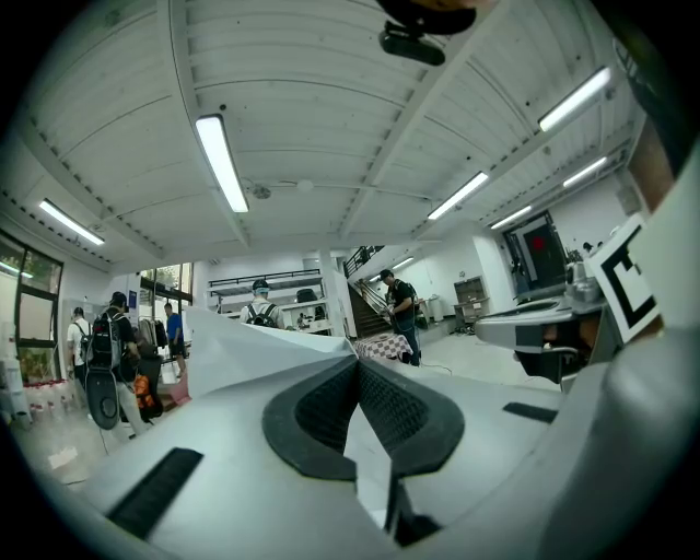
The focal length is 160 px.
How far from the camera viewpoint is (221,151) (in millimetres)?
887

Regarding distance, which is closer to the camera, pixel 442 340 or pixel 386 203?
pixel 386 203

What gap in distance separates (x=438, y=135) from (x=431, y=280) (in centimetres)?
427.5

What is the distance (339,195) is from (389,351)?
8.016ft

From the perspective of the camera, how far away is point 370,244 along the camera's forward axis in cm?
376.6

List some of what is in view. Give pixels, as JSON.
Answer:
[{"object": "paper", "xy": [253, 343]}]

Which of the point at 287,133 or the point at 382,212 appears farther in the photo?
the point at 382,212

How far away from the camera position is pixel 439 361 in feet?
8.048

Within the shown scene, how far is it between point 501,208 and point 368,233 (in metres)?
3.723

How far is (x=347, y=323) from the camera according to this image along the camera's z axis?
207.11 inches

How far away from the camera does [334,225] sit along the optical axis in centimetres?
318.7

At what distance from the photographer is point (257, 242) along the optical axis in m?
2.970

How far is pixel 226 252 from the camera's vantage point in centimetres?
271.9

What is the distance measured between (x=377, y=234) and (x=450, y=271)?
246.0 centimetres

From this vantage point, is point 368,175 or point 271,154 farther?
point 368,175

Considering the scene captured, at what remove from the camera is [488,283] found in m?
3.533

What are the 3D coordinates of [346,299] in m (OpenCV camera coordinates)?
(-0.265, 0.685, 5.406)

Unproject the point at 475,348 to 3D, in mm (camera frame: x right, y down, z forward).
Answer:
(2192, 1270, 2468)
